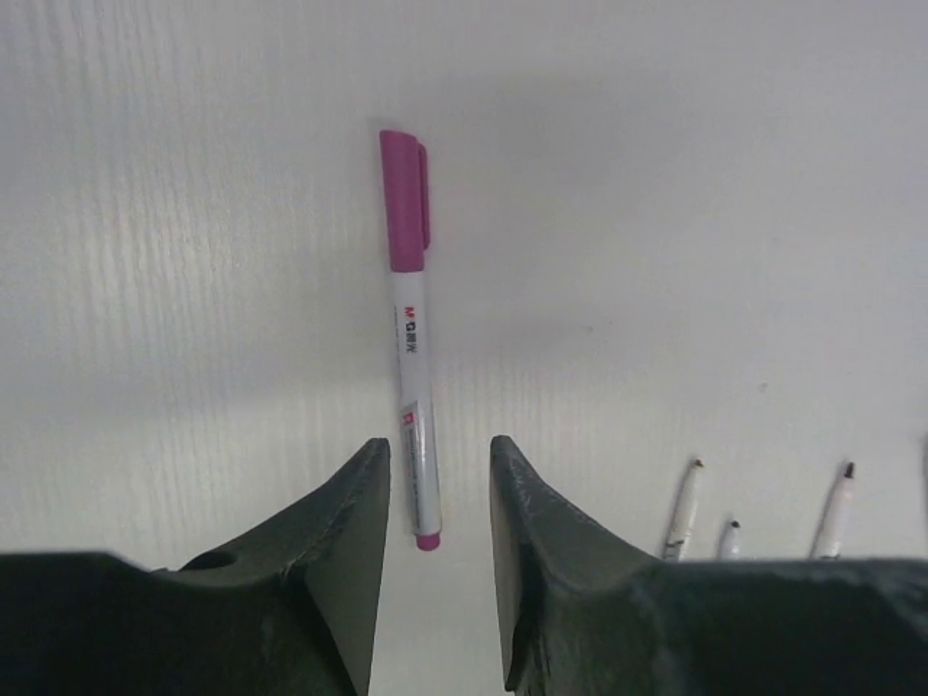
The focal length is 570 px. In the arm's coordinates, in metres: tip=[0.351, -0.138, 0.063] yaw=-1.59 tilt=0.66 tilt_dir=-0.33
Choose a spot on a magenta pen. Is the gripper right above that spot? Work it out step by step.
Magenta pen: pixel (411, 380)
Spot straight below the gripper: (415, 400)
Error right in the picture ~ -0.002 m
Error up in the picture ~ 0.007 m
Picture right, in the arm's axes = (cos(yaw), sin(yaw)) = (cos(-1.59), sin(-1.59)) = (-0.019, -1.000)
Picture up, in the arm's axes = (-sin(yaw), cos(yaw)) = (1.000, -0.019)
Move = error right * picture right + error up * picture up = -0.002 * (-0.019, -1.000) + 0.007 * (1.000, -0.019) = (0.007, 0.002) m
New position = tip + move = (0.351, -0.138) + (0.007, 0.002) = (0.358, -0.136) m
Length of the move = sqrt(0.007**2 + 0.002**2) = 0.007 m
Lined up (within 0.02 m)? 0.007 < 0.02, so yes
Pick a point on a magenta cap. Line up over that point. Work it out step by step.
Magenta cap: pixel (403, 196)
Spot straight below the gripper: (415, 400)
Error right in the picture ~ -0.004 m
Error up in the picture ~ 0.066 m
Picture right, in the arm's axes = (cos(yaw), sin(yaw)) = (cos(-1.59), sin(-1.59)) = (-0.019, -1.000)
Picture up, in the arm's axes = (-sin(yaw), cos(yaw)) = (1.000, -0.019)
Move = error right * picture right + error up * picture up = -0.004 * (-0.019, -1.000) + 0.066 * (1.000, -0.019) = (0.066, 0.003) m
New position = tip + move = (0.351, -0.138) + (0.066, 0.003) = (0.417, -0.135) m
Length of the move = sqrt(0.066**2 + 0.003**2) = 0.066 m
Already lined up (within 0.02 m)? 0.066 >= 0.02, so no
